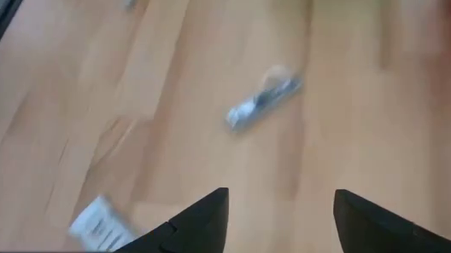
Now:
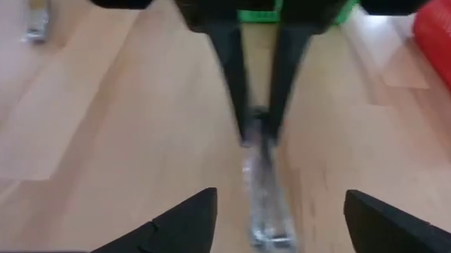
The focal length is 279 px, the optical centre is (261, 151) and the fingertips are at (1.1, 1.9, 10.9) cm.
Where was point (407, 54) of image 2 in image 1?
[437, 15]
